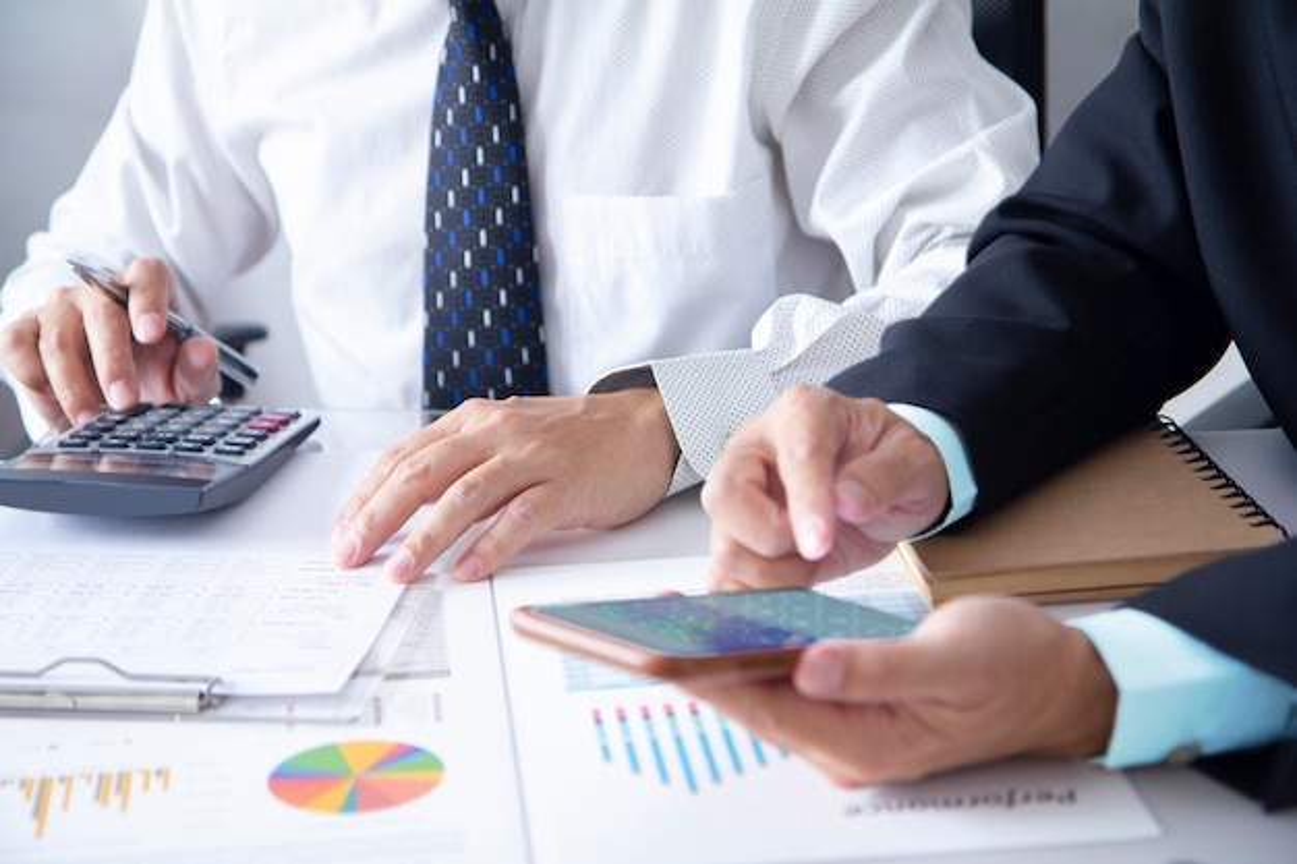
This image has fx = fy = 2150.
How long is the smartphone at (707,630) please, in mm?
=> about 128 millimeters
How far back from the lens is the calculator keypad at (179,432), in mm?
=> about 998 millimeters
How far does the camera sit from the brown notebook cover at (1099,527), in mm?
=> about 857 millimeters
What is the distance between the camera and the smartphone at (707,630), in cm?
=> about 70.1 centimeters
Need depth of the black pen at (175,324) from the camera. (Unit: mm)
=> about 1111 millimeters
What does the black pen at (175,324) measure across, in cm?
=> about 0.9 centimeters
